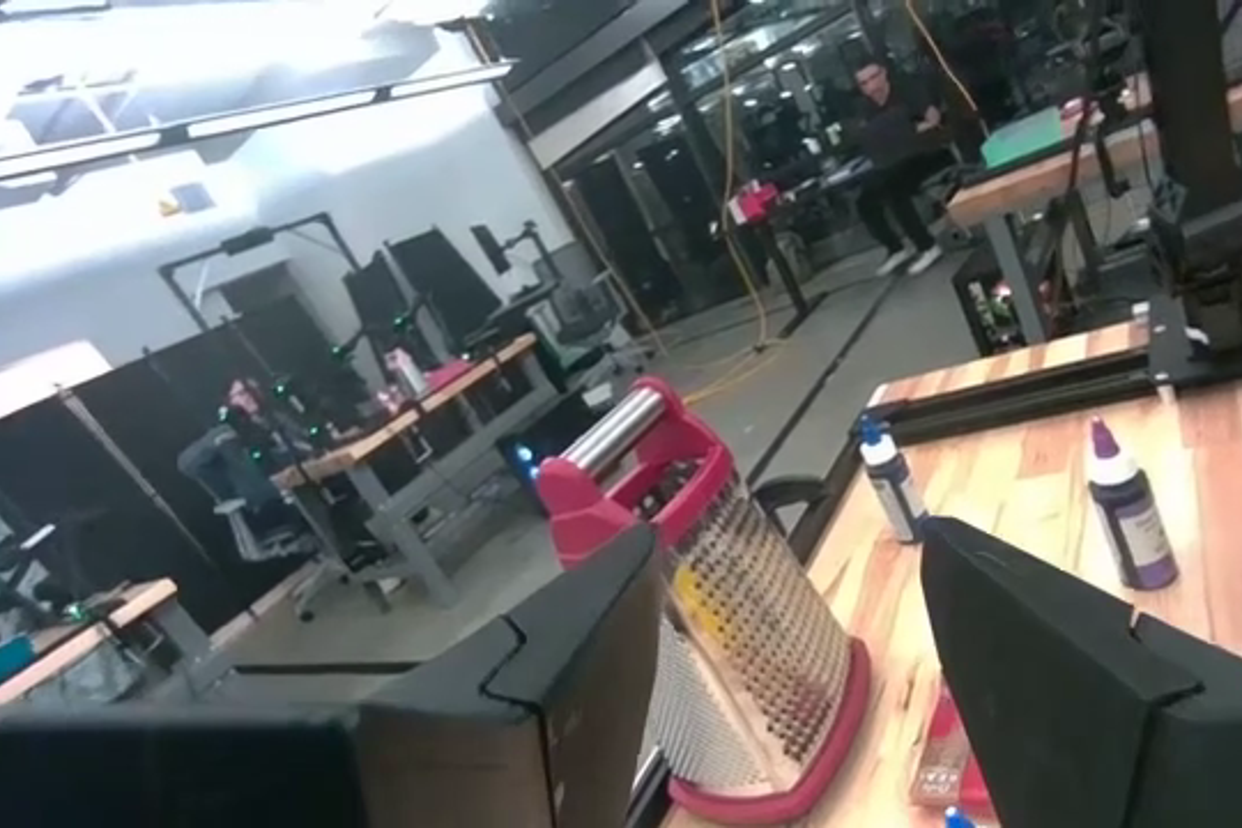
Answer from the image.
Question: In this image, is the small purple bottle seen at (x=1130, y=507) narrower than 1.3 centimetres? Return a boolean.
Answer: False

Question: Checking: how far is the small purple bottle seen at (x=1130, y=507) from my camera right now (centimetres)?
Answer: About 46.1 centimetres

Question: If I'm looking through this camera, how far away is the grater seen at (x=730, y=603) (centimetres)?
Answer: About 42.8 centimetres

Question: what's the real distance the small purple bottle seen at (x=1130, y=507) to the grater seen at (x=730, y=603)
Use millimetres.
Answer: About 256 millimetres

